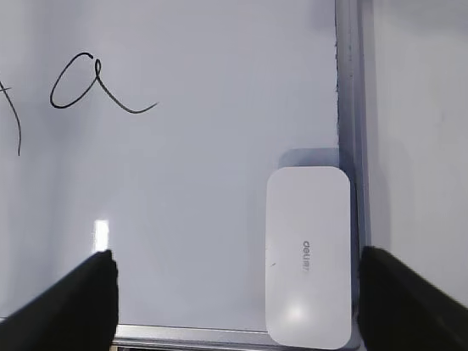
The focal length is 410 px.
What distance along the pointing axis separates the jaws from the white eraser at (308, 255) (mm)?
Approx. 148 mm.

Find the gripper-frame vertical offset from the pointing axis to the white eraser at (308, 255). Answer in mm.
Move the gripper 93 mm down.

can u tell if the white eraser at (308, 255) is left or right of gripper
The answer is right.

